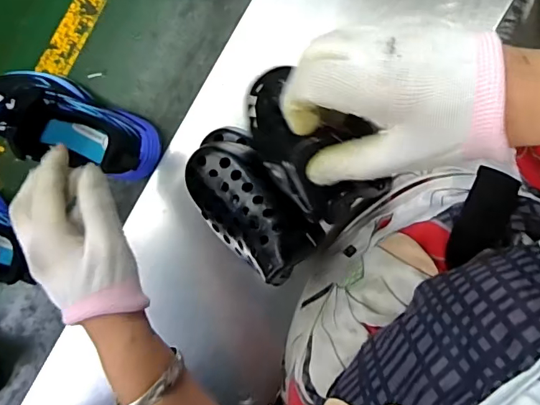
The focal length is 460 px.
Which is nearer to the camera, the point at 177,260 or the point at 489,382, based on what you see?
the point at 489,382

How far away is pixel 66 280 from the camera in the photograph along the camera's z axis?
33.2 centimetres

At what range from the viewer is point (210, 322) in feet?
1.71

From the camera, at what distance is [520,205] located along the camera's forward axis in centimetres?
36.6

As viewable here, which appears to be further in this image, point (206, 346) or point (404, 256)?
point (206, 346)

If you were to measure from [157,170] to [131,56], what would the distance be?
14.3cm

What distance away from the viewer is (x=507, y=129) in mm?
213

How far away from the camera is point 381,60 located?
204 mm

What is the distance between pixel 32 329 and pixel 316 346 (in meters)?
0.37

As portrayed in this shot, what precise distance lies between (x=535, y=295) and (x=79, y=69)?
20.19 inches

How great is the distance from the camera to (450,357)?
0.760 feet

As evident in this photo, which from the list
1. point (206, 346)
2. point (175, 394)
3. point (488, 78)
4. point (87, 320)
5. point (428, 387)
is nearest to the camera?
point (488, 78)

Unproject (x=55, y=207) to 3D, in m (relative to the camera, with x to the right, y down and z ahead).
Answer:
(-0.161, 0.002, 0.350)

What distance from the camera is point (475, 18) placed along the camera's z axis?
0.45 meters

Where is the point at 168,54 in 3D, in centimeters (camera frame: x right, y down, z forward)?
(-11.8, -17.4, 51.9)

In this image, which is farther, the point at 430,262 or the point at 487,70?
the point at 430,262

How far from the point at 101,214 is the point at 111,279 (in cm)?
4.7

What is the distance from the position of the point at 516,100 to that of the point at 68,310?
311mm

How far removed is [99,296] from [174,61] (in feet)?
0.96

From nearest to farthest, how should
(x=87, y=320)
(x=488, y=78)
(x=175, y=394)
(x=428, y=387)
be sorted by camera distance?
(x=488, y=78) < (x=428, y=387) < (x=87, y=320) < (x=175, y=394)

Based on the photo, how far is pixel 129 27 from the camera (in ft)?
1.75

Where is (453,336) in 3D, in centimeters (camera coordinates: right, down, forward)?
(9.0, 6.4, 23.5)

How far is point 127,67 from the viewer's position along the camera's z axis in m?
0.53
